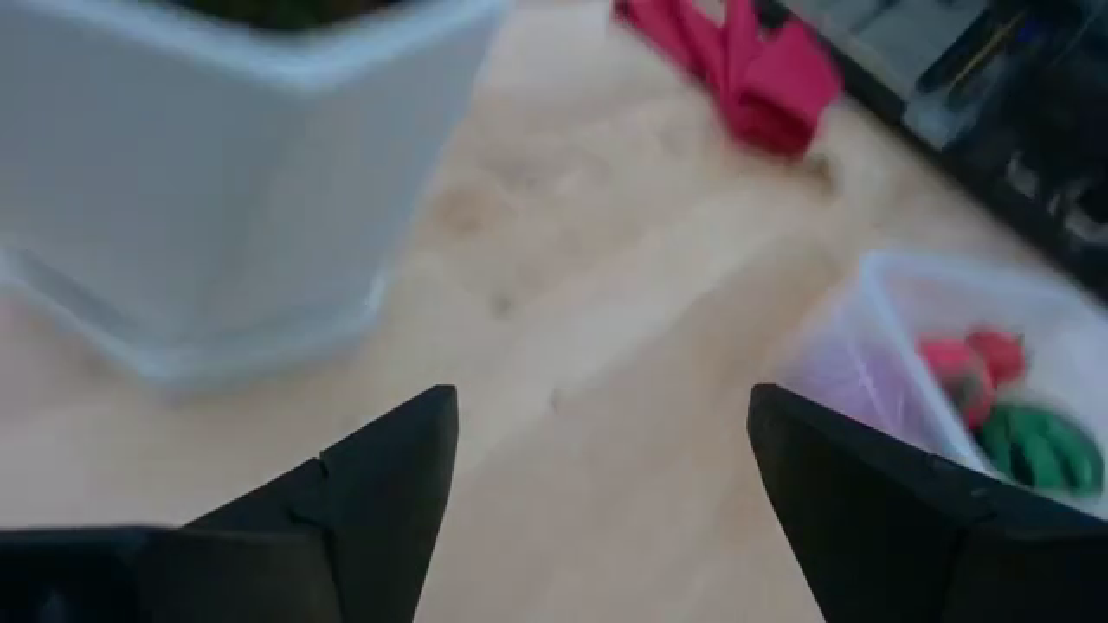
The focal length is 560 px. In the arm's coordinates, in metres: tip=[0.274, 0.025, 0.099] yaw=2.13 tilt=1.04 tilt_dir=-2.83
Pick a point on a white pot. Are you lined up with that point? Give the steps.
White pot: at (220, 147)
Spot straight below the gripper: (462, 553)
Offset right in the picture ~ -0.086 m
Offset up in the picture ~ 0.048 m
Picture right, in the arm's axes = (cos(yaw), sin(yaw)) = (cos(2.13), sin(2.13)) = (-0.531, 0.848)
Picture up, in the arm's axes = (-sin(yaw), cos(yaw)) = (-0.848, -0.531)
Move = offset right * picture right + offset up * picture up = -0.086 * (-0.531, 0.848) + 0.048 * (-0.848, -0.531) = (0.005, -0.098) m
New position = tip + move = (0.274, 0.025) + (0.005, -0.098) = (0.279, -0.073) m
Length of the move = sqrt(0.005**2 + (-0.098)**2) = 0.098 m
Lined up (within 0.02 m)? 0.098 >= 0.02, so no
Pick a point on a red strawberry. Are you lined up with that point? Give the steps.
Red strawberry: at (998, 345)
Spot straight below the gripper: (462, 553)
Offset right in the picture ~ 0.251 m
Offset up in the picture ~ 0.109 m
Picture right, in the arm's axes = (cos(yaw), sin(yaw)) = (cos(2.13), sin(2.13)) = (-0.531, 0.848)
Picture up, in the arm's axes = (-sin(yaw), cos(yaw)) = (-0.848, -0.531)
Move = offset right * picture right + offset up * picture up = 0.251 * (-0.531, 0.848) + 0.109 * (-0.848, -0.531) = (-0.226, 0.155) m
New position = tip + move = (0.274, 0.025) + (-0.226, 0.155) = (0.048, 0.180) m
Length of the move = sqrt((-0.226)**2 + 0.155**2) = 0.274 m
Lined up (within 0.02 m)? 0.274 >= 0.02, so no
